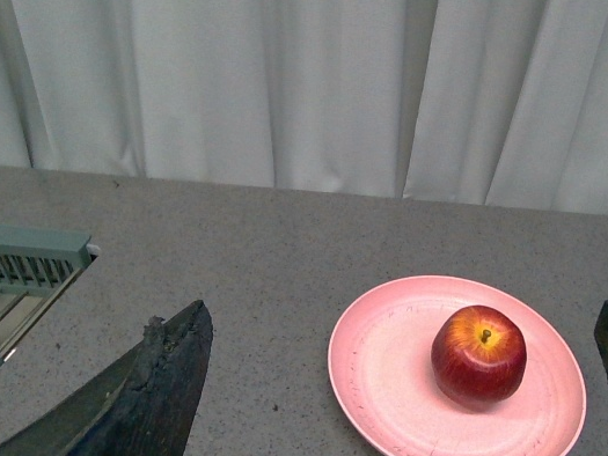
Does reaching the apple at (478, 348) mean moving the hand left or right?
The apple at (478, 348)? right.
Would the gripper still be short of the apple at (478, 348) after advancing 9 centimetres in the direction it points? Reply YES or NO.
YES
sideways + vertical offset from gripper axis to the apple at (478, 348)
Move 8.9 centimetres to the right and 20.0 centimetres down.
